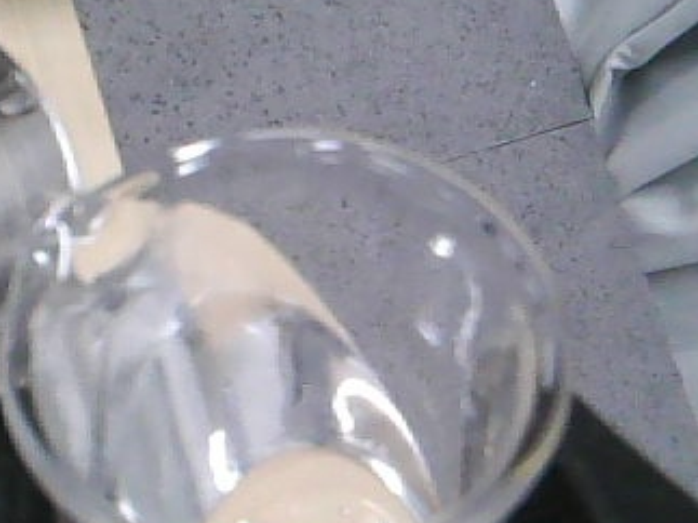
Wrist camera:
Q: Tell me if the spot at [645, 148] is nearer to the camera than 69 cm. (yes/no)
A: yes
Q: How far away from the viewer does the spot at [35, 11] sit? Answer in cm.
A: ~29.0 cm
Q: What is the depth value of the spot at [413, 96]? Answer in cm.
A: ~44.7 cm
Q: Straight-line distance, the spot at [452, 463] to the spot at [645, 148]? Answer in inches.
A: ~17.5 in
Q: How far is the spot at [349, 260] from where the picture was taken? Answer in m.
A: ~0.122 m
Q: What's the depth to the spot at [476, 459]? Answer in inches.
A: ~4.2 in
